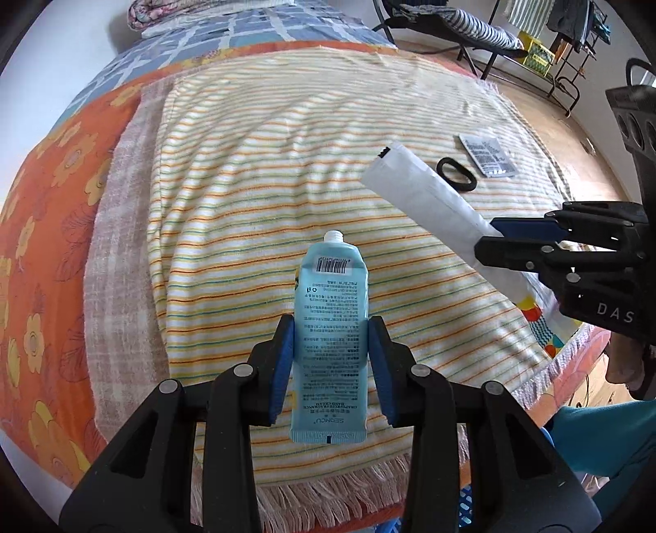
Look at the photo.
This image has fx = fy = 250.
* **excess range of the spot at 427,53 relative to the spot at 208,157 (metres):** 0.994
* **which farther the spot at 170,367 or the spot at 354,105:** spot at 354,105
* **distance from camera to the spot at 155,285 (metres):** 0.135
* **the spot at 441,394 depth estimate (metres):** 0.065
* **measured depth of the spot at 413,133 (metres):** 0.223
